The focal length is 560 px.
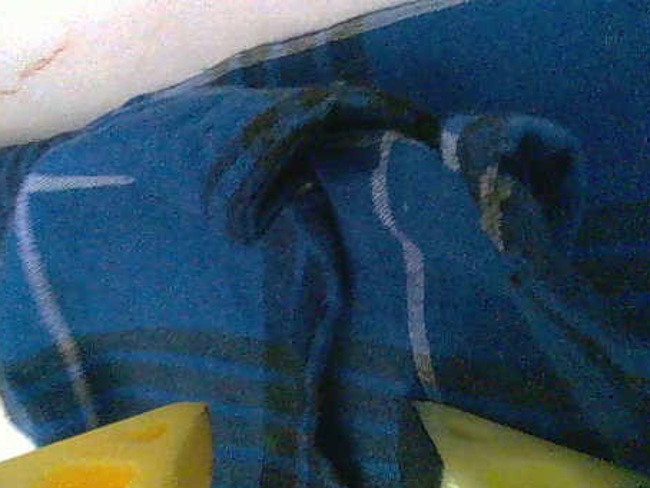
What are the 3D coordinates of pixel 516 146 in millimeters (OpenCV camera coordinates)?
(25, -13, 76)

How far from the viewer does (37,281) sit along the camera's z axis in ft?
0.41

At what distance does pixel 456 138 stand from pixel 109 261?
0.08 meters

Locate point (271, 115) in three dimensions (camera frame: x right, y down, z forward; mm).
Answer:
(-9, -21, 90)

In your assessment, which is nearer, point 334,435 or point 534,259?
point 534,259

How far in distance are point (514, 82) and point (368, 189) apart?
0.03m

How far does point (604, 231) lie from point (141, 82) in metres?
0.11

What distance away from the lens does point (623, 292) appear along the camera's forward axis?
93 mm

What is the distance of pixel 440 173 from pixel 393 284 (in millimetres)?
21

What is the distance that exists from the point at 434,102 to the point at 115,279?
0.07 m

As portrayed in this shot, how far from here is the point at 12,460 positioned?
69 millimetres

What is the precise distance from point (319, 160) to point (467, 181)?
0.03 m

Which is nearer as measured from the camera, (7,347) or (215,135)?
(215,135)

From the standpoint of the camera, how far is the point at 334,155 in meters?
0.09

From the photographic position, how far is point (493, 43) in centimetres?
9.1

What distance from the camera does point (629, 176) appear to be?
3.45 inches

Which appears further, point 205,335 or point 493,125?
point 205,335

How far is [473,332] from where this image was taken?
0.286 ft

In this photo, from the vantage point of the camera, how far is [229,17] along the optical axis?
11.8 centimetres

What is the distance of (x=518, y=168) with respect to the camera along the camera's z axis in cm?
7.7

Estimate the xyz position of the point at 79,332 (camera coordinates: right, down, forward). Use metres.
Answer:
(-0.057, 0.020, 0.128)
